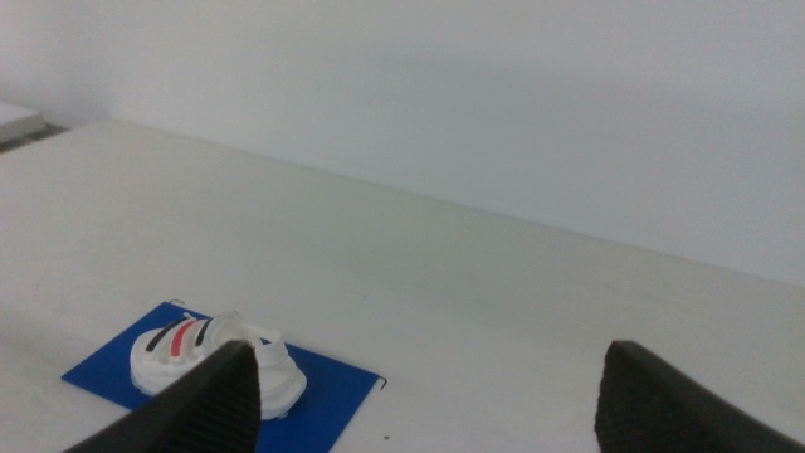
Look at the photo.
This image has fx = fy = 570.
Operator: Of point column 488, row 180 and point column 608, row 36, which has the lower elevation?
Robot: point column 488, row 180
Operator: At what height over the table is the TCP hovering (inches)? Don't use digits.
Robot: nine inches
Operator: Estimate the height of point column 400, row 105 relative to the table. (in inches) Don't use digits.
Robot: four inches
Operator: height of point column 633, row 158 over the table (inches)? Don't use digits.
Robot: three inches
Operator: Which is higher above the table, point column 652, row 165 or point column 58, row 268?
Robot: point column 652, row 165
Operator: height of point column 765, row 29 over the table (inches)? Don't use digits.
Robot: nine inches
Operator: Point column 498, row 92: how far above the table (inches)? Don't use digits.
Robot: five inches
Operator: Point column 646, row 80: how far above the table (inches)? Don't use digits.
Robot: seven inches
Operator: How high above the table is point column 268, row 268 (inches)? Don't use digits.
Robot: zero inches
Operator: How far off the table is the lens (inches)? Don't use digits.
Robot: twelve inches
